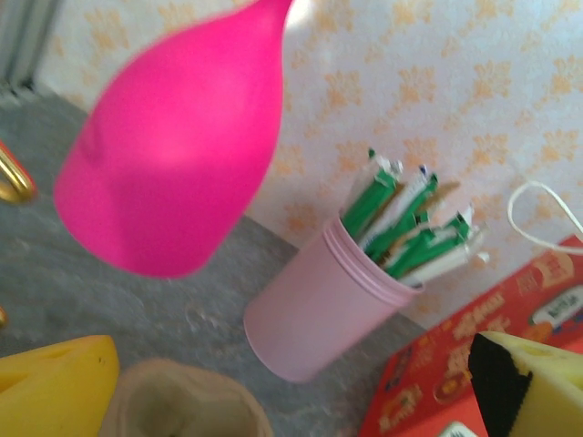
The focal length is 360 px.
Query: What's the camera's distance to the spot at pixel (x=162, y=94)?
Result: Approximately 12.5 centimetres.
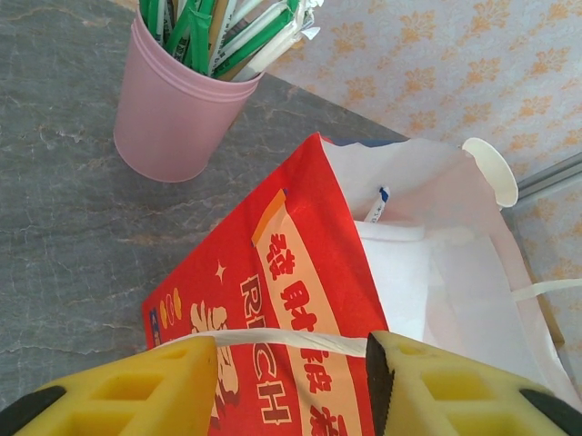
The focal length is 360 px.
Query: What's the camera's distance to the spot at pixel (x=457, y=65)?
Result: Approximately 55.2 centimetres.
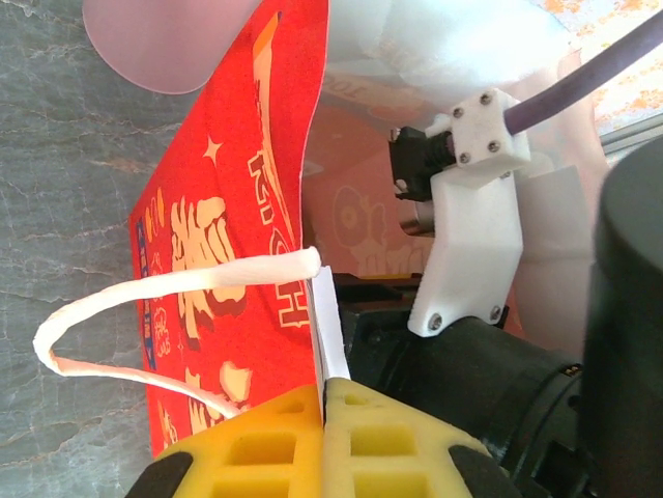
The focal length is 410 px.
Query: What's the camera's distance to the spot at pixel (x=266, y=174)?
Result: Approximately 10.3 centimetres.
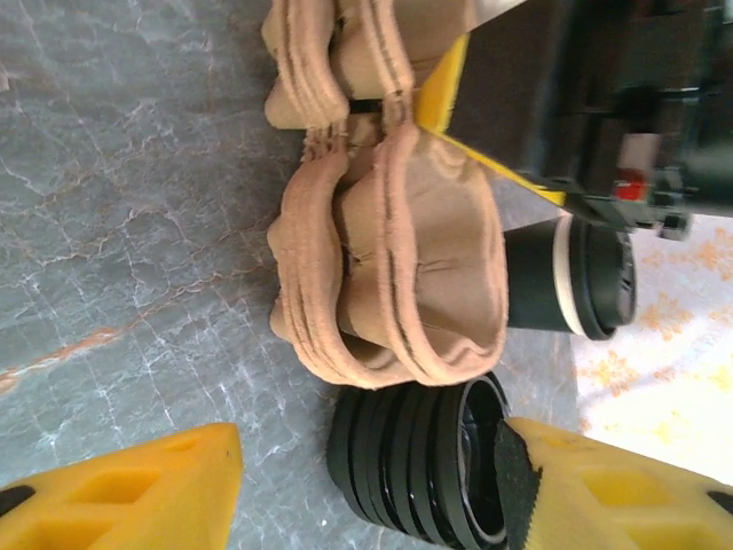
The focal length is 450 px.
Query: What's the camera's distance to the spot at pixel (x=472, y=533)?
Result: Approximately 19.0 centimetres.
